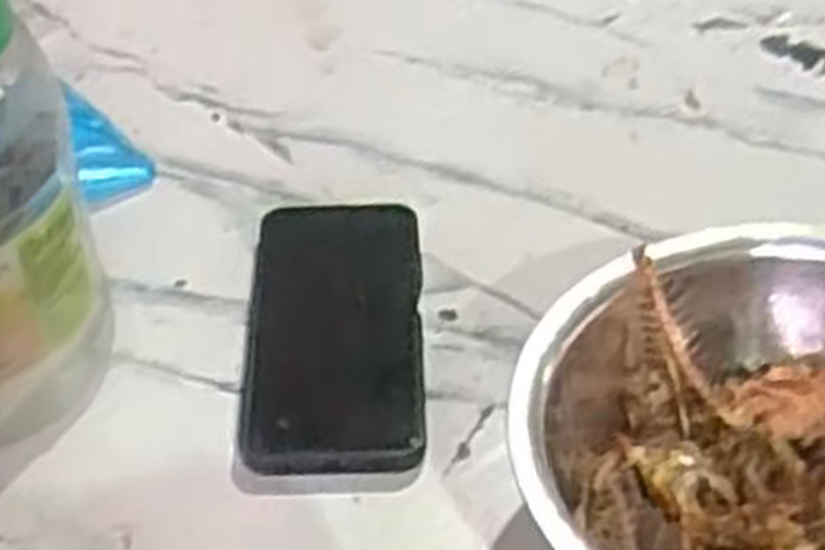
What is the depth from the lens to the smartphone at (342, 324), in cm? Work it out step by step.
Opposite edges: (330, 205), (330, 477)
Actual span across the line of sight ≈ 12.6 cm
Span in pixels = 477 - 205 = 272 px
Focal length ≈ 1270 px
Depth = focal length × actual span / span in pixels = 1270 × 12.6 / 272 = 58.8 cm
